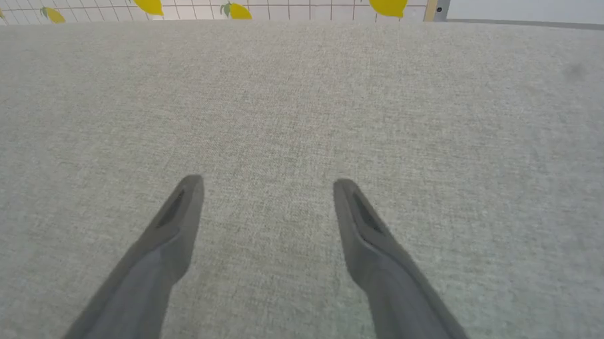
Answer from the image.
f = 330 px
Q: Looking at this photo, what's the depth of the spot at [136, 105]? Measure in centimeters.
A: ~17.2 cm.
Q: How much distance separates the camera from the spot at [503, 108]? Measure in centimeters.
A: ~16.6 cm.
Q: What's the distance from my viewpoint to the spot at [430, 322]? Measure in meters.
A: ~0.066 m.
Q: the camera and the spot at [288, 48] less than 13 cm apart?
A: Nope.
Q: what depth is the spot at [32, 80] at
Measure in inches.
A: ~7.9 in.
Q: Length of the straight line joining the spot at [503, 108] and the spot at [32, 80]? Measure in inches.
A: ~11.3 in.
